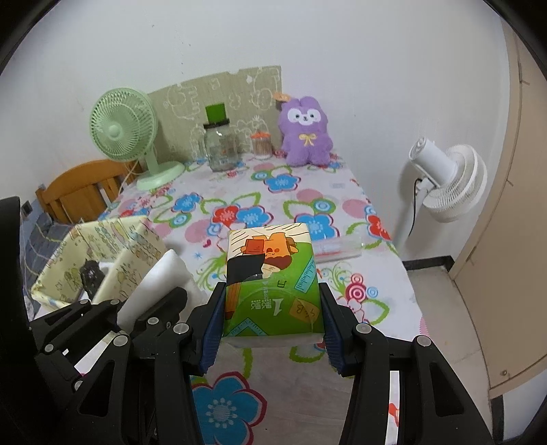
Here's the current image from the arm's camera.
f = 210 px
Guess how far the green tissue pack near (269, 283) is from the lens. No need to be exact. Write numbers in words. Four inches.
How far is the spot at pixel (294, 126) from where the picture was taken? No need to be exact. Write numbers in words. Twenty inches.
Depth to the spot at pixel (192, 287), please. No need to be exact. Write numbers in words. Six inches.
What's the camera's distance to the spot at pixel (152, 107)? No need to be exact. Write numbers in words. Fifteen inches.
